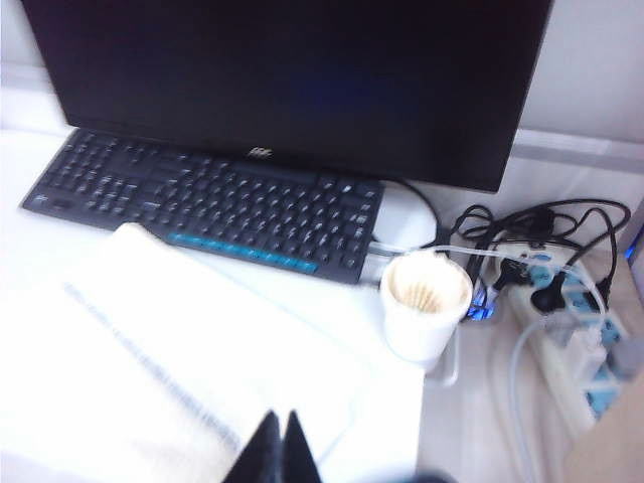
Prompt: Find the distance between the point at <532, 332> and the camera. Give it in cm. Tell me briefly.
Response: Somewhere near 50.5 cm.

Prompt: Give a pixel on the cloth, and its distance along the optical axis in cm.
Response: <152, 352>, 42.2 cm

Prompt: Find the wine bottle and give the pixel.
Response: I can't see the wine bottle here.

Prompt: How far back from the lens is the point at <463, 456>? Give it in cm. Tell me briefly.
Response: Roughly 42.5 cm from the viewpoint.

